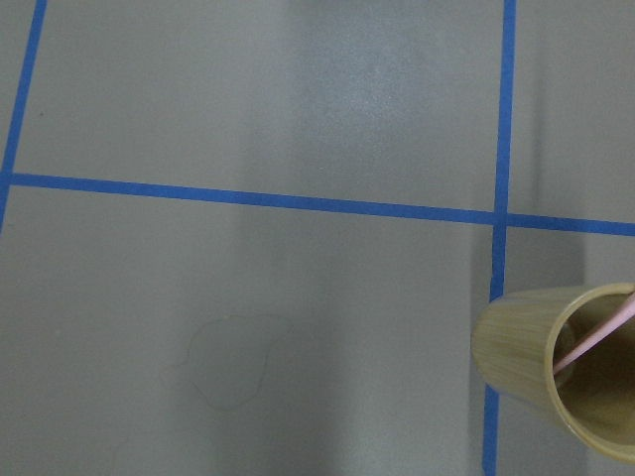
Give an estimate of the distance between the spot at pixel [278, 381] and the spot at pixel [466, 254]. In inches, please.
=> 6.8 inches
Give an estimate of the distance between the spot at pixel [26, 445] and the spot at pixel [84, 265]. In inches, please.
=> 5.6 inches
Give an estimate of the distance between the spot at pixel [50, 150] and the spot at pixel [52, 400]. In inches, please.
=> 7.9 inches
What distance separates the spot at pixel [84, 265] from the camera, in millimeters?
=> 364 millimeters
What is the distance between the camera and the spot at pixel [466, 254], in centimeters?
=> 35.1 centimeters
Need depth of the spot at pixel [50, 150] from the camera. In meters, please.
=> 0.379 meters
